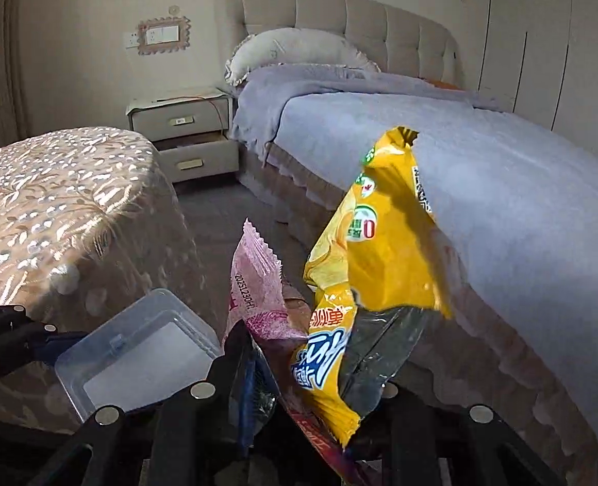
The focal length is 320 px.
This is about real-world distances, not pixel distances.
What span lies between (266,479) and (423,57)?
2527 mm

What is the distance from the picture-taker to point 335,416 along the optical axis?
0.234ft

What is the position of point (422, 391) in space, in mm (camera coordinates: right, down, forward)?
(293, 347, 645)

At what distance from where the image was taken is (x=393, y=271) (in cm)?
7.1

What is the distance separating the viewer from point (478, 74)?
2.44 metres

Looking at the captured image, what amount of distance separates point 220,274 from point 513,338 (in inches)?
32.72

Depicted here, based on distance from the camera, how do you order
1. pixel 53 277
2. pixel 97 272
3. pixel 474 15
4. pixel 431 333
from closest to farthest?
pixel 53 277, pixel 97 272, pixel 431 333, pixel 474 15

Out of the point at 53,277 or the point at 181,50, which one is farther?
the point at 181,50

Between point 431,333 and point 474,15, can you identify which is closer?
point 431,333

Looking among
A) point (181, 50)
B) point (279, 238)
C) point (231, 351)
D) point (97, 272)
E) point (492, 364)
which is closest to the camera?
point (231, 351)

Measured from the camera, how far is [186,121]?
4.123 ft

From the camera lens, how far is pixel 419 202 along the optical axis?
0.07 metres

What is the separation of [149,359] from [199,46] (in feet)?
5.61

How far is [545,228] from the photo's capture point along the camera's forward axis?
377mm

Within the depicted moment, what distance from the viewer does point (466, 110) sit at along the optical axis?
4.014ft

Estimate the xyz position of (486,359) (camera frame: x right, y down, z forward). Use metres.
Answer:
(0.346, 0.210, 0.481)

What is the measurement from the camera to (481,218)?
0.47 meters

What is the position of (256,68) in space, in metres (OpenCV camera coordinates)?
(-0.185, -0.775, 1.249)

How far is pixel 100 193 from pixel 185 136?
1.18 m

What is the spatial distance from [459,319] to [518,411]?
8.84 inches

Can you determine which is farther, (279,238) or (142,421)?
(279,238)

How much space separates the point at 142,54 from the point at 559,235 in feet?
5.78

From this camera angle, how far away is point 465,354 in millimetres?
534
